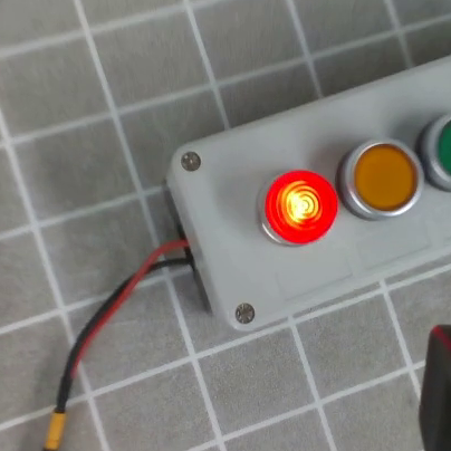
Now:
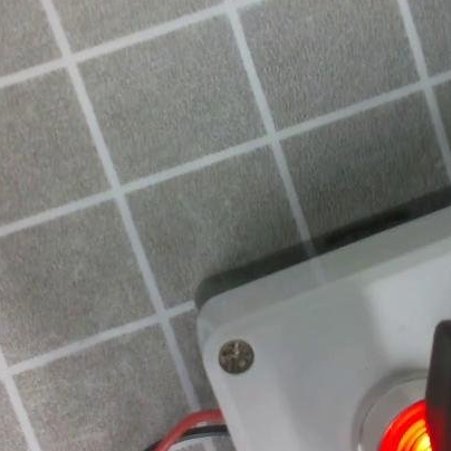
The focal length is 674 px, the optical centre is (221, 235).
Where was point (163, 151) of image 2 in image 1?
[144, 89]
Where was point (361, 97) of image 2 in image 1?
[268, 63]
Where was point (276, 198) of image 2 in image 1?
[215, 122]
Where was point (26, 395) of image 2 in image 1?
[47, 242]
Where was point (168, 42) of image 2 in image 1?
[149, 24]
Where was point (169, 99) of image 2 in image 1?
[149, 58]
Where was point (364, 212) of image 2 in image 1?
hidden
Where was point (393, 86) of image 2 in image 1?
[288, 58]
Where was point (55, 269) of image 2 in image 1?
[71, 160]
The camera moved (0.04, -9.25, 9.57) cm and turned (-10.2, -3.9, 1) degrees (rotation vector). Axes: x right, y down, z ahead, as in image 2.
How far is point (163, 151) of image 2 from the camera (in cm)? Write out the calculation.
In image 1: (144, 89)
Lens distortion: small
Corrected for the turn = (144, 89) rotated by (10.2, 3.9, -1) degrees = (184, -41)
Disparity in y = -41 − 151 = -192 px
Pixels from centre = -41 − 235 = -276 px
Depth = (focal length × move down − pixels from centre × move ahead) ÷ disparity = (674 × (-9.25) − (-276) × 9.57) ÷ (-192) = (-6234.5 − (-2641.32)) ÷ (-192) = -3593.18 ÷ (-192) = 18.7 cm
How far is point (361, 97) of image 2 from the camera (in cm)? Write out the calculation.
In image 1: (268, 63)
Lens distortion: small
Corrected for the turn = (268, 63) rotated by (10.2, 3.9, -1) degrees = (315, -76)
Disparity in y = -76 − 97 = -173 px
Pixels from centre = -76 − 235 = -311 px
Depth = (focal length × move down − pixels from centre × move ahead) ÷ disparity = (674 × (-9.25) − (-311) × 9.57) ÷ (-173) = (-6234.5 − (-2976.27)) ÷ (-173) = -3258.23 ÷ (-173) = 18.8 cm
